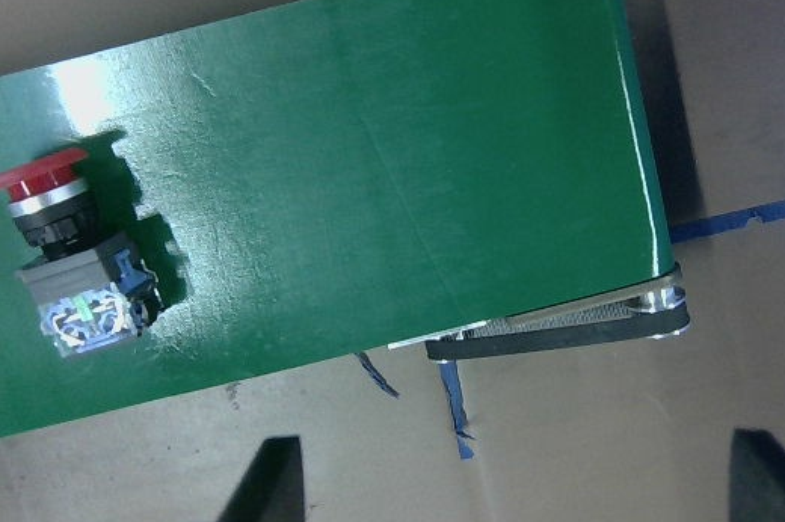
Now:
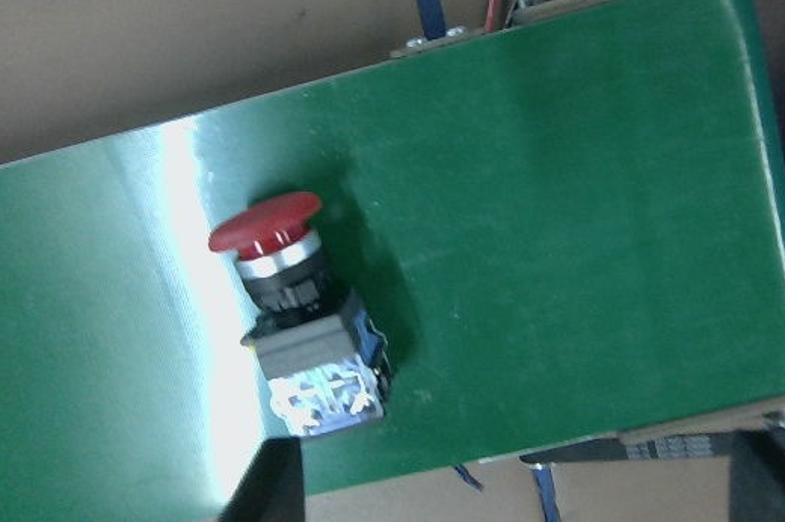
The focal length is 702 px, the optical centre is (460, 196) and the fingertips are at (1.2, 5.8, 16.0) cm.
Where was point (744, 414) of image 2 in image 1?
[610, 300]
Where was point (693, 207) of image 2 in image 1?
[561, 128]
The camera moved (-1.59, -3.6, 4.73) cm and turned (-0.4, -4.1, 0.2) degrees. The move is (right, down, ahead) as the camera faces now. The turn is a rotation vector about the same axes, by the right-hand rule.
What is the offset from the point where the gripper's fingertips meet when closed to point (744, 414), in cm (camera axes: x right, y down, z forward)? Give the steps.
In image 1: (610, 300)
Lens distortion: small
With the camera's turn undone = (610, 300) rotated by (0.4, 4.1, -0.2) degrees = (664, 296)
Disparity in y = 296 − 414 = -118 px
Pixels from centre = 296 − 196 = 100 px
Depth = (focal length × move down − pixels from centre × move ahead) / disparity = (702 × (-3.6) − 100 × 4.73) / (-118) = (-2527.2 − 473) / (-118) = -3000.2 / (-118) = 25.4 cm
Right of the camera = (x − centre x) × depth / focal length = (744 − 460) × 25.4 / 702 = 10.3 cm
Down from the camera = (y − centre y) × depth / focal length = (414 − 196) × 25.4 / 702 = 7.9 cm
From the fingertips = (right, down, depth) − fingertips = (10.3, 7.9, 25.4) − (1.2, 5.8, 16.0) = (9.1, 2.1, 9.4) cm
Between the fingers? no
